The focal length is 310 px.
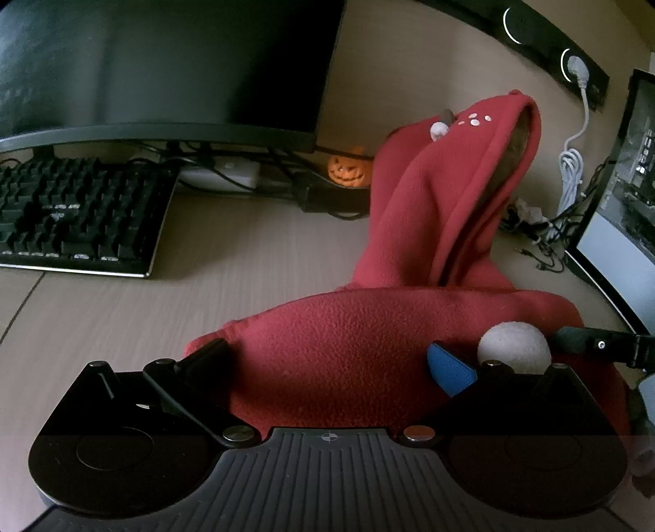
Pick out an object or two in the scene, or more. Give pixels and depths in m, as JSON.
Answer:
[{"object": "white pom-pom", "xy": [514, 348], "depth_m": 0.114}, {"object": "red fleece hooded garment", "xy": [369, 340], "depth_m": 0.129}, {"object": "black keyboard", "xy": [78, 217], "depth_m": 0.189}, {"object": "dark monitor", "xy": [164, 66], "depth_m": 0.189}, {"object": "wooden desk", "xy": [229, 262], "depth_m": 0.244}]

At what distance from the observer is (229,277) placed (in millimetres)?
230

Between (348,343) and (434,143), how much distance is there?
0.171 meters

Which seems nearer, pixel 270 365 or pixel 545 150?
pixel 270 365

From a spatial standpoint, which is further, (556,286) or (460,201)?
(556,286)

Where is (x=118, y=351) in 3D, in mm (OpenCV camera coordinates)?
(-130, 53, 152)

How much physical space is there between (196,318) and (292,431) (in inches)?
6.08

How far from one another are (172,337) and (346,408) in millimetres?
126

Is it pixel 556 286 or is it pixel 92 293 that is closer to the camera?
pixel 92 293

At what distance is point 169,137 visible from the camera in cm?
22.7

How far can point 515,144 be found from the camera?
0.675 ft

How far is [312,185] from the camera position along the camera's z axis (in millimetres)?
339

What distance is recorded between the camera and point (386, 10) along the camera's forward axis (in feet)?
0.864

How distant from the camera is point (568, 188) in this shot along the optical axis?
0.414 metres

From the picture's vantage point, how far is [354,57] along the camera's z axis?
0.300 m

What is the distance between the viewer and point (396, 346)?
130 millimetres

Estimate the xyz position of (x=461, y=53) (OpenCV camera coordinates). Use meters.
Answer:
(0.171, -0.275, 0.299)

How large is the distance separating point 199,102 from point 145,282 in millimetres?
154
